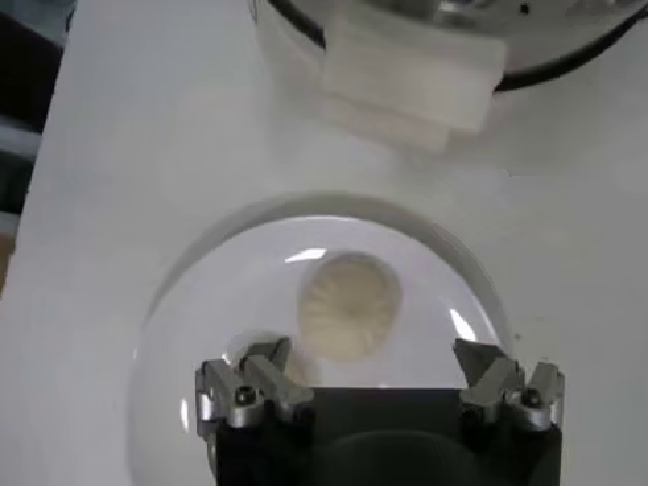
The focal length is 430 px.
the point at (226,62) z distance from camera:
374 mm
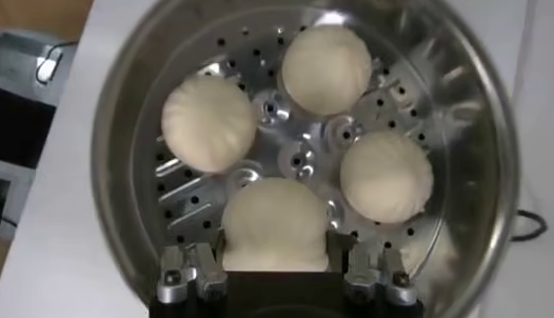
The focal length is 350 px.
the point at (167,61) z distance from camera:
287 mm
